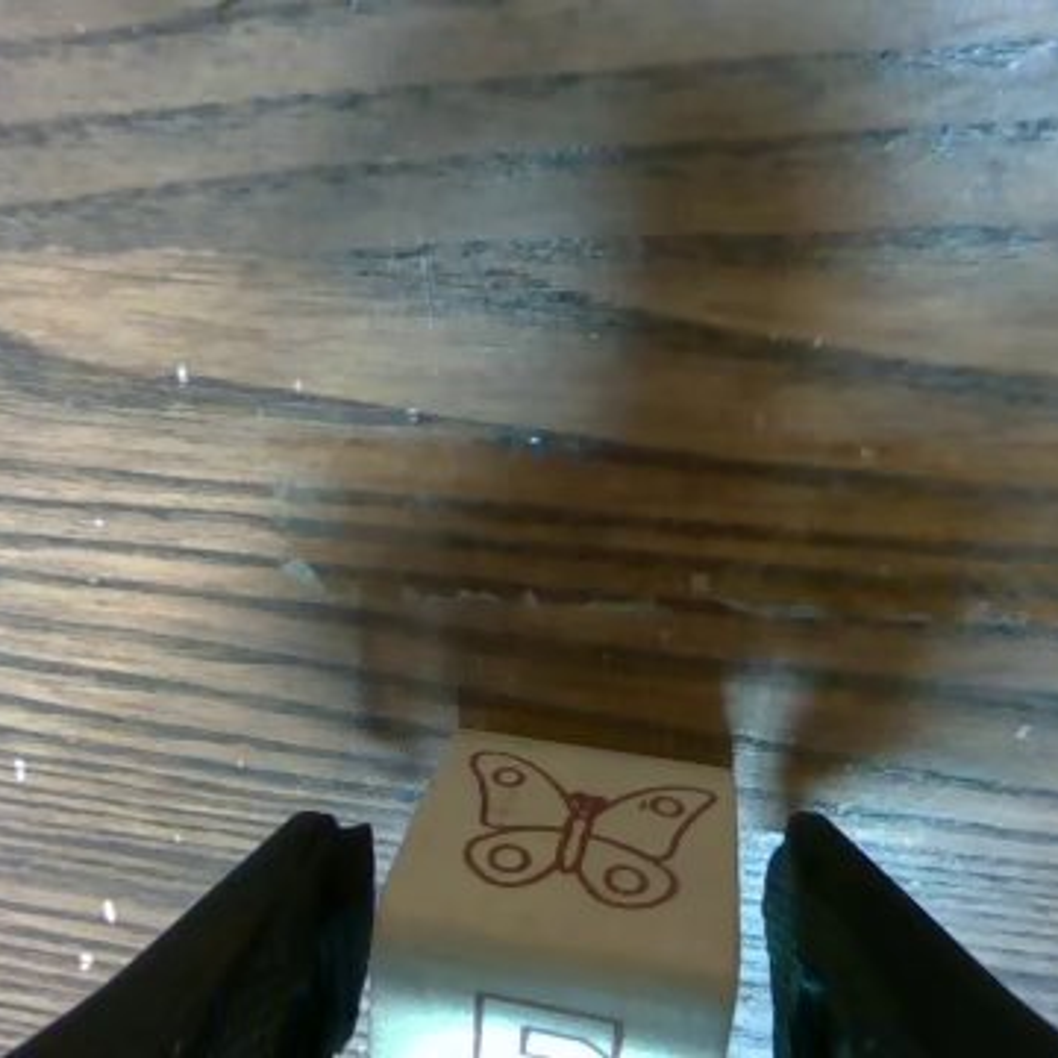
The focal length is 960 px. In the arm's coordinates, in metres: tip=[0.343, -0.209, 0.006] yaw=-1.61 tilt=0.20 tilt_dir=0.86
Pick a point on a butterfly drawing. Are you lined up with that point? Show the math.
Butterfly drawing: at (562, 833)
Spot straight below the gripper: (525, 869)
Error right in the image ≈ 0.004 m
Error up in the image ≈ 0.007 m
Image right, in the arm's axes = (cos(yaw), sin(yaw)) = (cos(-1.61), sin(-1.61)) = (-0.039, -0.999)
Image up, in the arm's axes = (-sin(yaw), cos(yaw)) = (0.999, -0.039)
Move = error right · image right + error up · image up = 0.004 · (-0.039, -0.999) + 0.007 · (0.999, -0.039) = (0.007, -0.004) m
New position = tip + move = (0.343, -0.209) + (0.007, -0.004) = (0.350, -0.213) m
Distance to move = √(0.007² + (-0.004)²) = 0.008 m
Lined up (within 0.02 m)? 0.008 < 0.02, so yes
